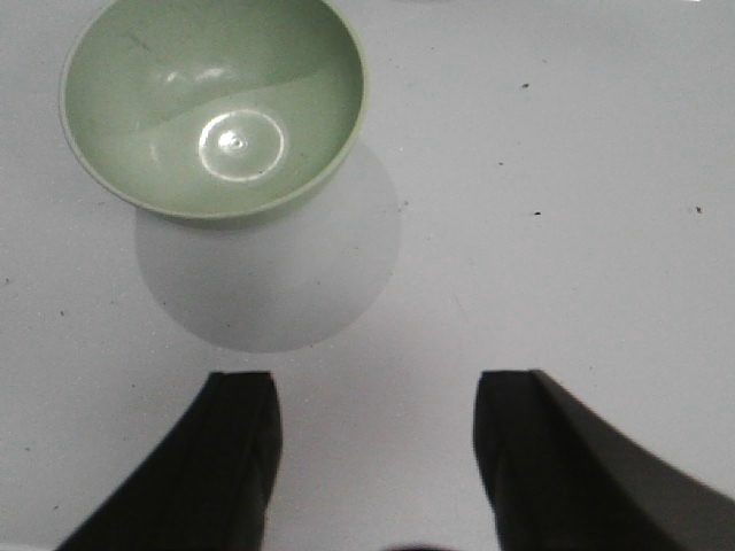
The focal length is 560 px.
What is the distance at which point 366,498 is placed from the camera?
0.254m

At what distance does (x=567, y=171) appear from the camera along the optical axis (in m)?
0.315

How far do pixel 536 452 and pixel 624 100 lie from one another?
30.1 centimetres

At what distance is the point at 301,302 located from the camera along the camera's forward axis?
0.283 m

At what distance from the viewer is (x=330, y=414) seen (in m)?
0.265

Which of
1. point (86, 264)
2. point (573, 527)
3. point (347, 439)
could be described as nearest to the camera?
point (573, 527)

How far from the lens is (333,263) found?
0.291m

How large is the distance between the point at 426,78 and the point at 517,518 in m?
0.286

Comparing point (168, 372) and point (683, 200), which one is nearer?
point (168, 372)

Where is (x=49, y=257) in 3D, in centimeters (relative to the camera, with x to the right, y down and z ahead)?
(-15.6, -0.2, 28.4)

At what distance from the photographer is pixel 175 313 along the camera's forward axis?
27.8cm

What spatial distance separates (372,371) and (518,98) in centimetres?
18.0

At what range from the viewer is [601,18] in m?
0.353

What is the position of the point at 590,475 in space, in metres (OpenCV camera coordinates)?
(0.032, 0.030, 0.081)

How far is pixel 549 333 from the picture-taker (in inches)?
11.15

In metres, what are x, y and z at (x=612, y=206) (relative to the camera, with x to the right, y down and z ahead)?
(0.135, -0.031, 0.309)

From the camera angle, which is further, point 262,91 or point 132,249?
point 262,91

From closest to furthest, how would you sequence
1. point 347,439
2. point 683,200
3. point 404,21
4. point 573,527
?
point 573,527, point 347,439, point 683,200, point 404,21

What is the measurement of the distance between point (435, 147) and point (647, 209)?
119 mm

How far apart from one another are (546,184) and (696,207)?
0.083 metres

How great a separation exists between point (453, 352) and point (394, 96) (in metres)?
0.151

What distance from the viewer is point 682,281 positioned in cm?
29.6

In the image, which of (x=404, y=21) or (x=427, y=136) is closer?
(x=427, y=136)
